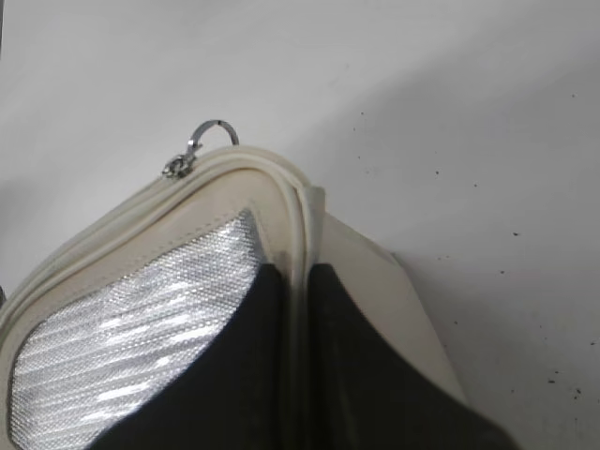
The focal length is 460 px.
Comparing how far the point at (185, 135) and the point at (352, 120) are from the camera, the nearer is the point at (352, 120).
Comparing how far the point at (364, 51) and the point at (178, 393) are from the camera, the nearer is the point at (178, 393).
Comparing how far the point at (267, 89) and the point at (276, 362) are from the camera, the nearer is the point at (276, 362).
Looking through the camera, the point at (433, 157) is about 23.1 cm away.
